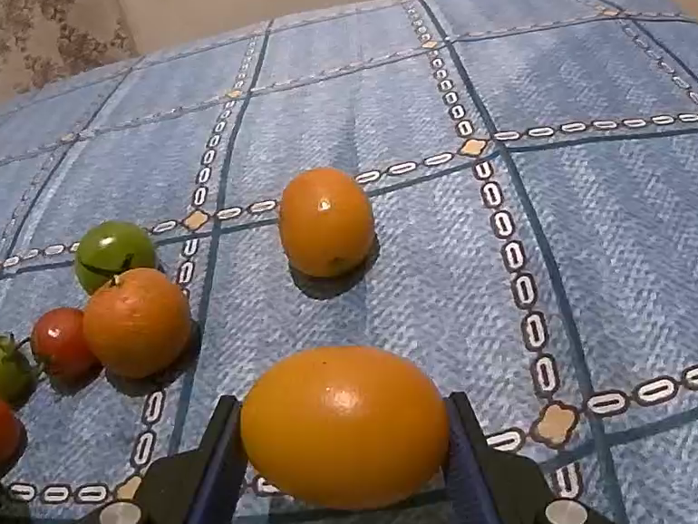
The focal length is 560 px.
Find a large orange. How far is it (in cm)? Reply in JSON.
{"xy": [346, 426], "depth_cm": 10.0}
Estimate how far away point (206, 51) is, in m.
0.430
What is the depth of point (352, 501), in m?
0.102
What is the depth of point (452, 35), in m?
0.327
